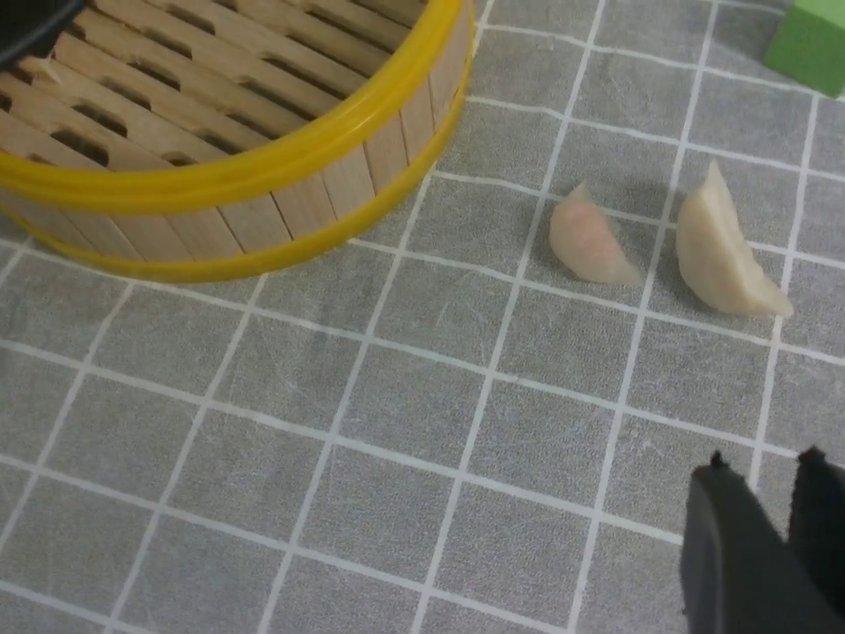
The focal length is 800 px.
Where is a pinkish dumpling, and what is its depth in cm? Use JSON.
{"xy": [586, 247], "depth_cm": 29.8}
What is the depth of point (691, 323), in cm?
30.3
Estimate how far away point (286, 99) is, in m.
0.32
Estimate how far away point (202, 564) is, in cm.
27.5
